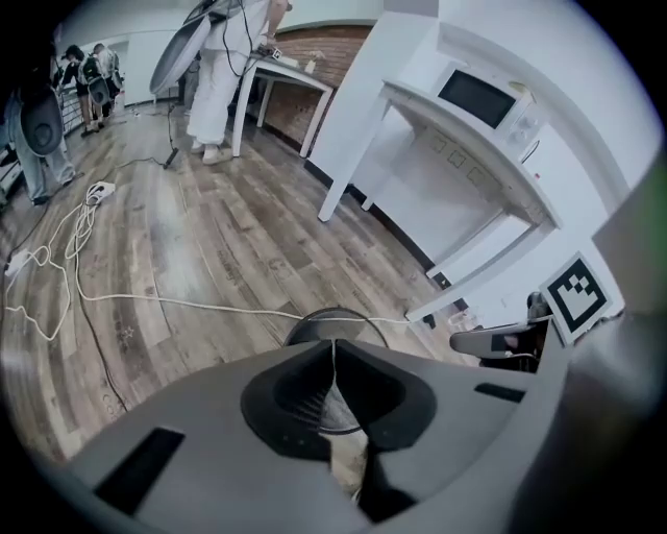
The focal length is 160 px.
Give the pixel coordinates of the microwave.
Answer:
(482, 96)

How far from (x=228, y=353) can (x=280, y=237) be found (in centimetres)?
52.7

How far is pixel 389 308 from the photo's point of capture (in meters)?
0.752

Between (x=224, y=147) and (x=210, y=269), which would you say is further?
(x=224, y=147)

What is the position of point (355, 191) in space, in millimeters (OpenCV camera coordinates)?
(216, -647, 1293)

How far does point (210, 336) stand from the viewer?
383 mm

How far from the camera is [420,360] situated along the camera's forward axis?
6.7 cm

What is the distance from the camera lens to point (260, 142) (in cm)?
137.3

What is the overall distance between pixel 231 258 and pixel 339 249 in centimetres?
52.3

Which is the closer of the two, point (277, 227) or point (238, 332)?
point (238, 332)

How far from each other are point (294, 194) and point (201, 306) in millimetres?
851

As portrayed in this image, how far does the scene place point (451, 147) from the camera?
59.0cm

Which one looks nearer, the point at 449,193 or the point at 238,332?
the point at 238,332

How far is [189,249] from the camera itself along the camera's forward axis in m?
0.493

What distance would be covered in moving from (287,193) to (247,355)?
933 mm

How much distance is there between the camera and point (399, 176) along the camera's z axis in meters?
1.013

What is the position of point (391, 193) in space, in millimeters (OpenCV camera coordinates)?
(462, -553, 1108)

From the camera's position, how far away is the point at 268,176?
1005 millimetres
